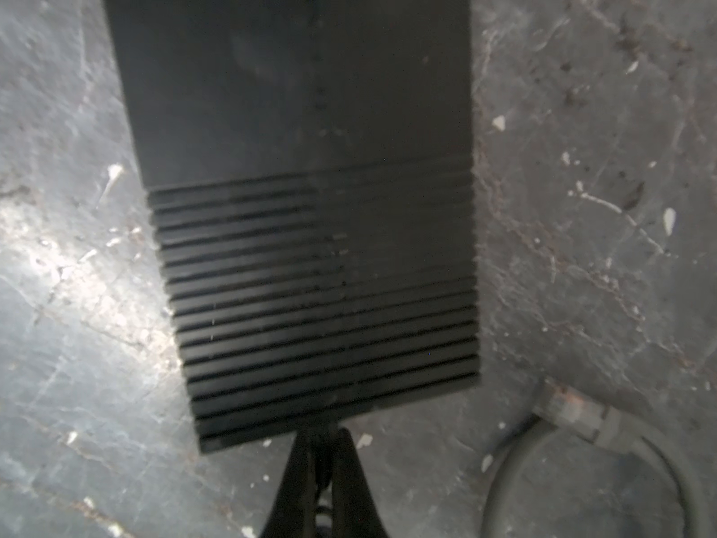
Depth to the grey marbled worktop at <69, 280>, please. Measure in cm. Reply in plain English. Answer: The grey marbled worktop at <69, 280> sits 7.0cm from the camera.
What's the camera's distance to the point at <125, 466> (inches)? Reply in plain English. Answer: In camera coordinates, the point at <125, 466> has a depth of 3.2in.
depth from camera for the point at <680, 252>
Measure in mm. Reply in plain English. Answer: The point at <680, 252> sits 125mm from the camera.
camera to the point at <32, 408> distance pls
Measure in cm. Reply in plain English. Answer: Along the camera's viewing axis, the point at <32, 408> is 7.2cm out.
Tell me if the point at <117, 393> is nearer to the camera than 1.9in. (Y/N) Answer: N
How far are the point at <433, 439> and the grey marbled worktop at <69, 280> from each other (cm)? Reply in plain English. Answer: Straight-line distance, the point at <433, 439> to the grey marbled worktop at <69, 280>: 12.0cm.
